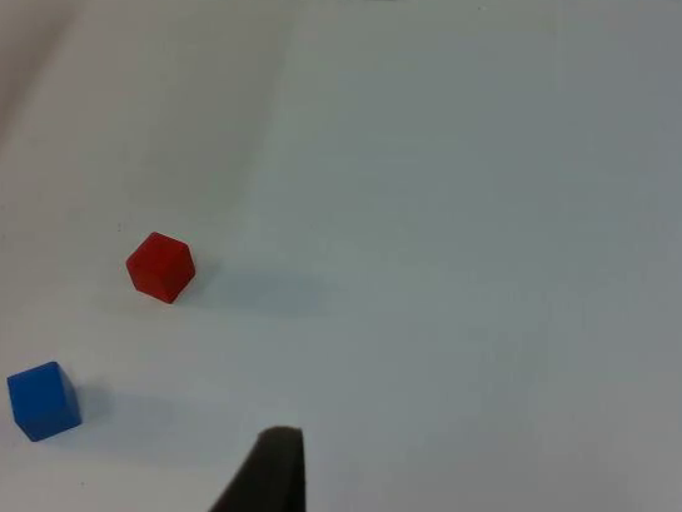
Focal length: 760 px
The z-distance from the camera to pixel (531, 165) is 22.4 inches.
The camera sees the red cube at (160, 268) at a depth of 18.8 inches.
Depth-wise, of pixel (650, 302) and the small blue cube at (44, 399), the nearer is the small blue cube at (44, 399).
Pixel (65, 268) appears at a camera distance of 20.3 inches.
Measured point to point, the red cube at (160, 268) and the small blue cube at (44, 399) are 4.2 inches apart.
Measured from the camera, pixel (14, 169) is 22.9 inches away.
